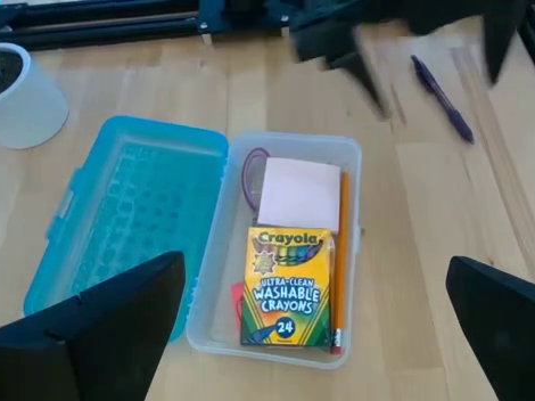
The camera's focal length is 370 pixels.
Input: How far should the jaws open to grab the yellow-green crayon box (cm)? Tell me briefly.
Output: Just about 6.8 cm.
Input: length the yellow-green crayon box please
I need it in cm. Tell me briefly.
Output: Maybe 9.5 cm.
